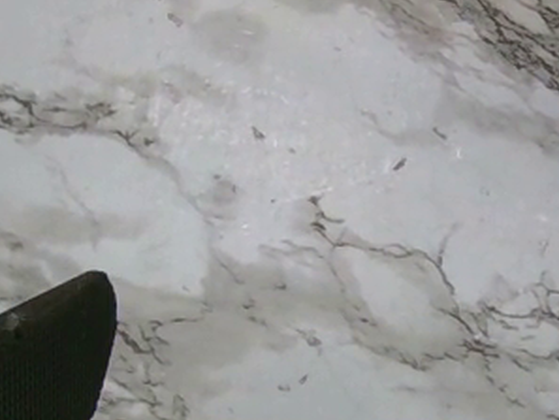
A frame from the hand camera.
<question>Given the spot at (63, 334) and the spot at (251, 302), return the one farther from the camera.</question>
<answer>the spot at (251, 302)</answer>
<question>Estimate the real-world distance between the spot at (63, 334) and the spot at (63, 53). Round it.</question>
<answer>about 21 cm</answer>
<question>If I'm looking through this camera, how far away is the spot at (507, 274)? Round it.</question>
<answer>about 31 cm</answer>
<question>Please report the distance between the lens and the spot at (294, 36). Round it.</question>
<answer>about 32 cm</answer>
